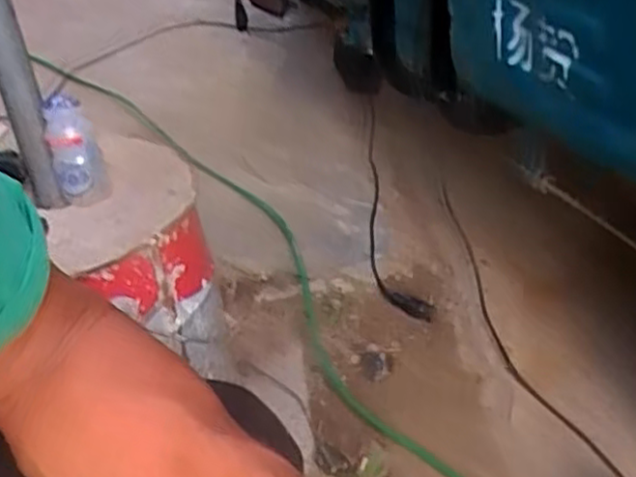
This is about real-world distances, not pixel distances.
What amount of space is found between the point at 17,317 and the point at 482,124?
28.21 inches

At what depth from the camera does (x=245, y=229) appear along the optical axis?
3.661 ft

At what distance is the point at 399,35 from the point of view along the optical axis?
109.6 cm

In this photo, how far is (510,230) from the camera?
110.8cm

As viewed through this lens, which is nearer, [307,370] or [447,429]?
[447,429]

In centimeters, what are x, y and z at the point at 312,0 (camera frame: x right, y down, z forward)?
(-1.0, -46.7, 144.4)

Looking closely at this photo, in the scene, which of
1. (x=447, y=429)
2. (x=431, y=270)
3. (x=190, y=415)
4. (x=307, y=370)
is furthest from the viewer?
(x=431, y=270)

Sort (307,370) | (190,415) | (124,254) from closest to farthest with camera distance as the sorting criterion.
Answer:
1. (190,415)
2. (124,254)
3. (307,370)

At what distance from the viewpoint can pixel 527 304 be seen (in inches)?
41.03

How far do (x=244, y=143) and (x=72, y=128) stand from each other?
2.230 feet

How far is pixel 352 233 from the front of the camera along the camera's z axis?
3.832 ft

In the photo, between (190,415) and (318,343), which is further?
(318,343)

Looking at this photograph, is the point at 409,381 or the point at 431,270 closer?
the point at 409,381

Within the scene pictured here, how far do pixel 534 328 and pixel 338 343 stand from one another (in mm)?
276

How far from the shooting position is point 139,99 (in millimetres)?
1453

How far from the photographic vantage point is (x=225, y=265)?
41.83 inches

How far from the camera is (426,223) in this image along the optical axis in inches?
46.27

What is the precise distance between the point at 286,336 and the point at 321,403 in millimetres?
121

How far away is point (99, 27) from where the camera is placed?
1.597 m

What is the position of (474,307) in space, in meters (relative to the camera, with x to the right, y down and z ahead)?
(0.217, 0.096, 1.023)

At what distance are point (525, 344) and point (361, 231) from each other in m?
0.307

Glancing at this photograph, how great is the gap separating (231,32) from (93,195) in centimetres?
103.6

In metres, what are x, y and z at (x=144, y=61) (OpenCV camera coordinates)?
(-0.354, -0.363, 1.515)
